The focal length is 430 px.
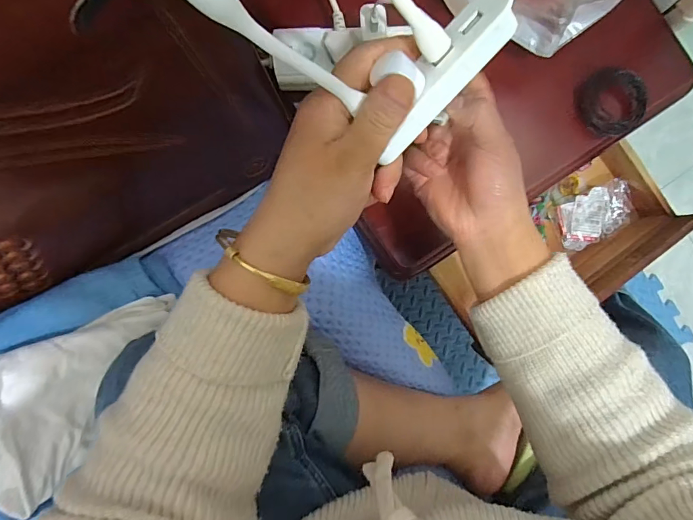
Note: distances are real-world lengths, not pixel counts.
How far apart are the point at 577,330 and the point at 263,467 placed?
22.4cm

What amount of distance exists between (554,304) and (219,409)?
21.6 cm

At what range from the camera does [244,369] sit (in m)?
0.252

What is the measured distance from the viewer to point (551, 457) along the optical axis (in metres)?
0.284

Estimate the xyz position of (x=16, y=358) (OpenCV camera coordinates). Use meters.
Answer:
(-0.276, 0.081, 0.399)

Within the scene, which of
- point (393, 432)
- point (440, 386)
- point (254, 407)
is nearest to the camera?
point (254, 407)

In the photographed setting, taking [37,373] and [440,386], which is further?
[440,386]

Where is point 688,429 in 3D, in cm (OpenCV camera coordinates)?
(20.8, 10.2, 24.4)

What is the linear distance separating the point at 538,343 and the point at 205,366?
0.207 metres

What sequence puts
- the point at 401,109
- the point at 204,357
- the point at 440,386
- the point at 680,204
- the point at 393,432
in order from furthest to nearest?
the point at 680,204 → the point at 440,386 → the point at 393,432 → the point at 204,357 → the point at 401,109

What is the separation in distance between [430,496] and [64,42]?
416mm

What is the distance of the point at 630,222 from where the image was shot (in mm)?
630

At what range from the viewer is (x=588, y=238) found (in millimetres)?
640

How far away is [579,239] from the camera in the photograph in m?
0.641

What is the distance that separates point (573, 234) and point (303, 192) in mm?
569

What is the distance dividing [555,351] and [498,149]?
0.455 ft

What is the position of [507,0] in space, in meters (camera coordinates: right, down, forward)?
(0.081, -0.130, 0.197)

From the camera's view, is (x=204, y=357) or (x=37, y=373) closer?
(x=204, y=357)

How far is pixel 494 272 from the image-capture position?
0.290 m

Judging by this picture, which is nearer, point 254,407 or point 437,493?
point 254,407

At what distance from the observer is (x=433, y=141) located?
275 millimetres

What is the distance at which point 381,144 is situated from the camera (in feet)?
0.708

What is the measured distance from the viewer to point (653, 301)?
3.011 feet
